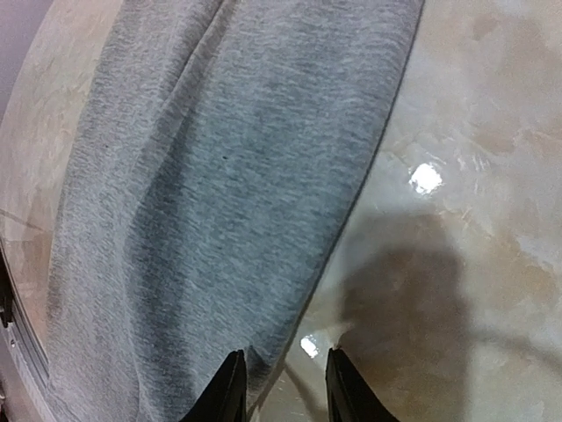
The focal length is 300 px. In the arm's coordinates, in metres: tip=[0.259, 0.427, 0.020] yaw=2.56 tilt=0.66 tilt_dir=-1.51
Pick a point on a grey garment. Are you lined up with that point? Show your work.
Grey garment: at (234, 116)
Going straight down, the gripper lands at: (297, 354)
Offset right in the image ≈ -0.022 m
Offset up in the image ≈ 0.091 m
Image right, in the arm's axes = (cos(yaw), sin(yaw)) = (cos(2.56), sin(2.56)) = (-0.836, 0.549)
Image up, in the arm's axes = (-sin(yaw), cos(yaw)) = (-0.549, -0.836)
Move = offset right * image right + offset up * image up = -0.022 * (-0.836, 0.549) + 0.091 * (-0.549, -0.836) = (-0.032, -0.088) m
Goal = tip + move = (0.259, 0.427) + (-0.032, -0.088) = (0.227, 0.339) m
Length of the move = sqrt((-0.032)^2 + (-0.088)^2) = 0.094 m
Lined up (within 0.02 m)? 0.094 >= 0.02, so no
